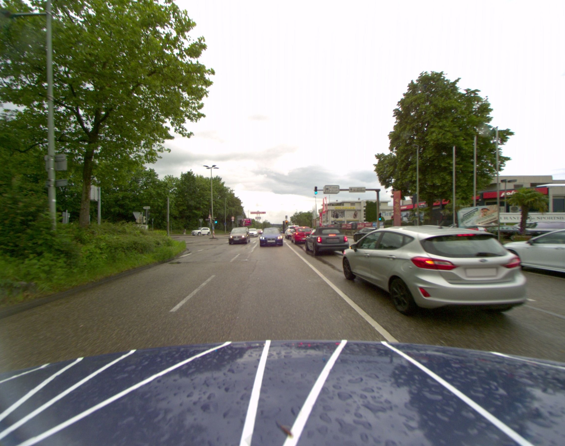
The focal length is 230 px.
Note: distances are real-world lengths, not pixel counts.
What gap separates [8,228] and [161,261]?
543cm

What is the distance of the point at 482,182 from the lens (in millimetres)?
26208

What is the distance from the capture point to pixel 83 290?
5839 mm

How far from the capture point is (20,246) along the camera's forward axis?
518cm

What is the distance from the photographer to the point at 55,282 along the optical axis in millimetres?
5166

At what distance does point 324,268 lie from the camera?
28.4ft

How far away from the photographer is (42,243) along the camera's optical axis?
536cm

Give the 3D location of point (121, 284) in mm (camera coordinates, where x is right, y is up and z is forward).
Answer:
(-5178, -1961, 6814)

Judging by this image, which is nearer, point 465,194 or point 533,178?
point 465,194

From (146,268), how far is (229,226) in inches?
2717

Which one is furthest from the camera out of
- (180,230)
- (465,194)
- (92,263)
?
(180,230)

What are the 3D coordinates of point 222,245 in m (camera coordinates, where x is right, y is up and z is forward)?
(-5.71, -2.12, 20.60)

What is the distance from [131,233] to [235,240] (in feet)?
33.6

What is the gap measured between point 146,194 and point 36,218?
134 ft

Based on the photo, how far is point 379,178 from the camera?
29501 millimetres

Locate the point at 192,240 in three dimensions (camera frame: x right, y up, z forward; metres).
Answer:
(-11.41, -2.25, 27.36)

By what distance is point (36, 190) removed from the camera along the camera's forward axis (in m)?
6.81

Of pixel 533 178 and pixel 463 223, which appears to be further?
pixel 533 178

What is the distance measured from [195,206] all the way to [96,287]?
53.5m

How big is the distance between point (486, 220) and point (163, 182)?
48206 millimetres

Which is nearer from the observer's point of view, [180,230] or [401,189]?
[401,189]

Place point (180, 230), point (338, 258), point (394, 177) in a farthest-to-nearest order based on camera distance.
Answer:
1. point (180, 230)
2. point (394, 177)
3. point (338, 258)

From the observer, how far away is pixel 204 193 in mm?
58495
